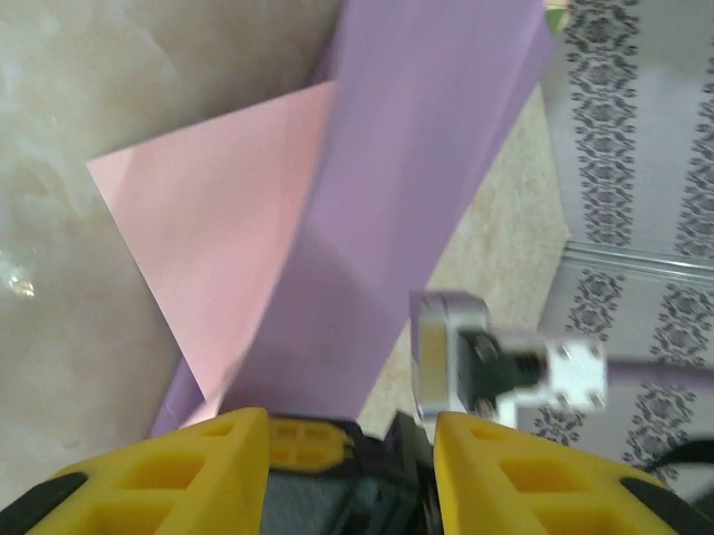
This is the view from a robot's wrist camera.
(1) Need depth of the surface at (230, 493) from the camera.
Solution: 67 millimeters.
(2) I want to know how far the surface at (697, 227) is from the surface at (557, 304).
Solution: 251 millimeters.
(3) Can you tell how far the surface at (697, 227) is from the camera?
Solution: 660 millimeters.
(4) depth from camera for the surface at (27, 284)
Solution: 163 millimeters.
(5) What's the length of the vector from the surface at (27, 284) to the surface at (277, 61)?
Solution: 159 millimeters.
